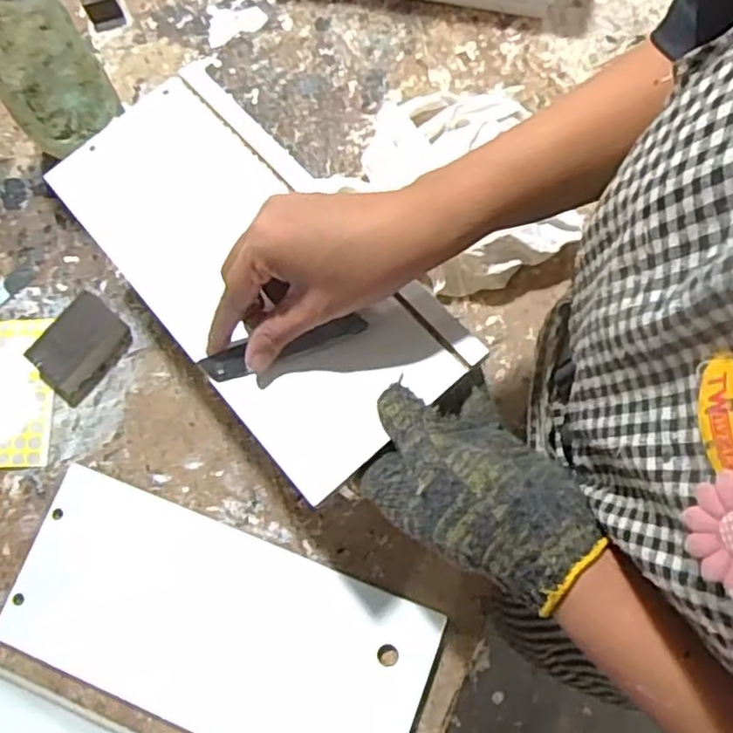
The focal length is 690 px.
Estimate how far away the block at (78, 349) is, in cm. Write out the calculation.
Endpoints: (114, 312), (46, 384)
Actual span ≈ 7.5 cm
Span in the image = √((114 - 46)² + (384 - 312)²) = 99 px
Distance = focal length × actual span / span in the image = 690 × 7.5 / 99 = 52.3 cm
